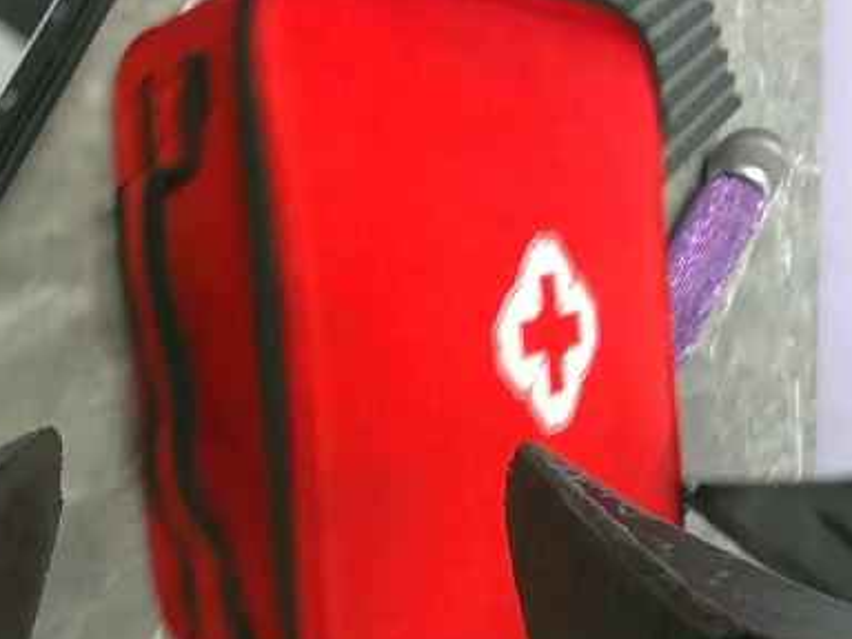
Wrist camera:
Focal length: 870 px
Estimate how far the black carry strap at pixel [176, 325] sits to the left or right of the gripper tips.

left 4.0 cm

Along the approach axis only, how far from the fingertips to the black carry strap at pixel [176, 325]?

9.9 cm

